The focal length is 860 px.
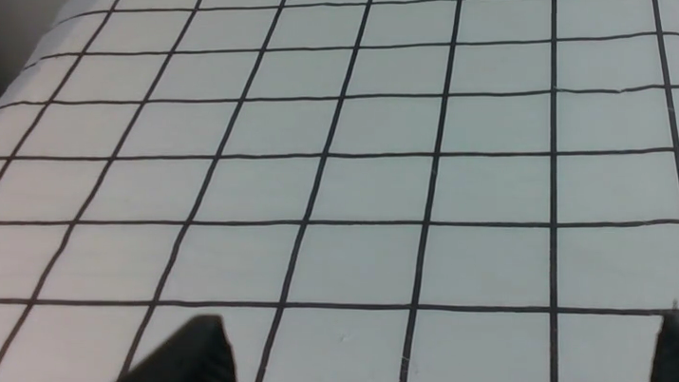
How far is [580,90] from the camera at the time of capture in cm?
37.3

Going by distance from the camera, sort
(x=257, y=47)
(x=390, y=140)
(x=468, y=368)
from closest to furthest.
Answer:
(x=468, y=368) → (x=390, y=140) → (x=257, y=47)

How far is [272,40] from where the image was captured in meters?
0.444

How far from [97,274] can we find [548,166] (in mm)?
183

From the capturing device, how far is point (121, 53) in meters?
0.459

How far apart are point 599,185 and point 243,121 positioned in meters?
0.165

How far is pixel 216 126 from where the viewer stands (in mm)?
399

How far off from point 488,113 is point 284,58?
0.114 metres

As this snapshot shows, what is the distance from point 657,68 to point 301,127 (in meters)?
0.163

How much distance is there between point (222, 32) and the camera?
0.458 meters

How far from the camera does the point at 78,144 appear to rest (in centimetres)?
40.8

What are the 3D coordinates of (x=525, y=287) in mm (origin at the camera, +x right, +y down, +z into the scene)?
(66, 35, 302)

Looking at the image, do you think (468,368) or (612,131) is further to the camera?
(612,131)

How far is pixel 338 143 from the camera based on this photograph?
0.377 meters

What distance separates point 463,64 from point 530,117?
0.167 feet

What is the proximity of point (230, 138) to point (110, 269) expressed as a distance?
81mm

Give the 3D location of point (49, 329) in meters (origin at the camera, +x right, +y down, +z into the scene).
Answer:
(-0.105, 0.050, 0.330)

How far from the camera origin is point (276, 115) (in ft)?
1.309

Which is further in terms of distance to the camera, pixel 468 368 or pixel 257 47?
pixel 257 47

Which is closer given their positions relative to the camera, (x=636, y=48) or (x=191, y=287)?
(x=191, y=287)

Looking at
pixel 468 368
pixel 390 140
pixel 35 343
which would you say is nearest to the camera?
pixel 468 368

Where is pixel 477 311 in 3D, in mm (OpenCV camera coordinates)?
(48, 42, 299)

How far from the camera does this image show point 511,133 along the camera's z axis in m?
0.361
